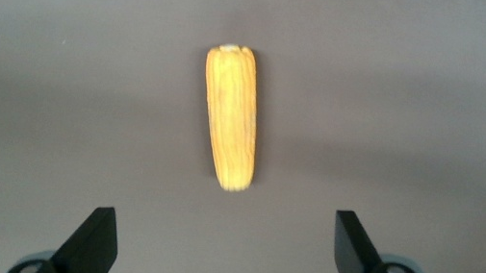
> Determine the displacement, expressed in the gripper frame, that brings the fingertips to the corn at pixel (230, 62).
left by 1.0 centimetres, up by 5.6 centimetres and forward by 20.8 centimetres
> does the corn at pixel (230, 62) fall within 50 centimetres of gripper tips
yes
